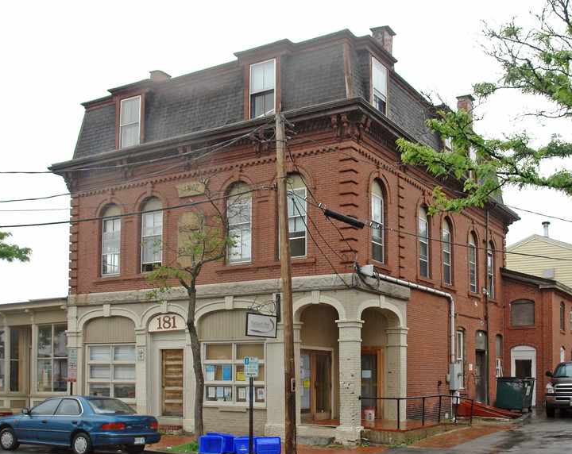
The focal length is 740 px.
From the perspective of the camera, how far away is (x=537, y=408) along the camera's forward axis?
30247mm

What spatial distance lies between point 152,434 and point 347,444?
15.6 feet

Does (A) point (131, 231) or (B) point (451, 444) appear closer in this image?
(B) point (451, 444)

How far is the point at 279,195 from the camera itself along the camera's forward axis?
16.6m

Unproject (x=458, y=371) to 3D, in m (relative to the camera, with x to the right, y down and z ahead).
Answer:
(5.59, 4.69, 24.06)

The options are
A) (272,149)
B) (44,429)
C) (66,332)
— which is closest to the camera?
(44,429)

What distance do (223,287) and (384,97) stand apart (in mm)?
7155

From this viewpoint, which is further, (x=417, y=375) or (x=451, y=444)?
(x=417, y=375)

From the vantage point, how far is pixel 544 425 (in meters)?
23.3

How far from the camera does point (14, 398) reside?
2588 centimetres

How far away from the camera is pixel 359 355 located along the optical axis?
18877mm

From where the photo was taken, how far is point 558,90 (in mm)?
13415

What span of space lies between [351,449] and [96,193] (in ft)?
38.9

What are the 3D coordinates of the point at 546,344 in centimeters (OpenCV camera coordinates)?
(1104, 497, 3159)

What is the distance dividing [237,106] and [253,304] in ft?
18.9

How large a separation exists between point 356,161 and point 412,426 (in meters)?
7.19

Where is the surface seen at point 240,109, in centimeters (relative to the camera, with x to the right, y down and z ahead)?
(-131, -337, 2142)

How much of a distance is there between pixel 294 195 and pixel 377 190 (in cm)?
253

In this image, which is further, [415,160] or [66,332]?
[66,332]

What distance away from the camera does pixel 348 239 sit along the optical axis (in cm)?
1899

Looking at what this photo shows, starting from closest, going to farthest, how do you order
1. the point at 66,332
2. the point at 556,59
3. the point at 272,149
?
the point at 556,59, the point at 272,149, the point at 66,332

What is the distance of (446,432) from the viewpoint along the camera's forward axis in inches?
838

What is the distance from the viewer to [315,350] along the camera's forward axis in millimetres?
21154
